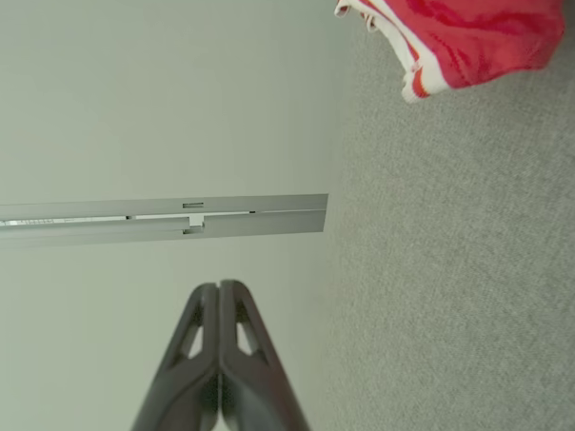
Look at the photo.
camera to the spot at (61, 11) distance pls Answer: 63.1 cm.
What's the distance between the spot at (61, 11) and the spot at (427, 190)? Answer: 60.2 cm.
Determine whether the spot at (420, 290) is positioned farther from the camera than the spot at (283, 30). Answer: No.
Estimate the camera's range to the spot at (16, 401). Answer: 90.5 cm.
Guess how far the spot at (427, 190) is from the lens. Answer: 26.1 cm.
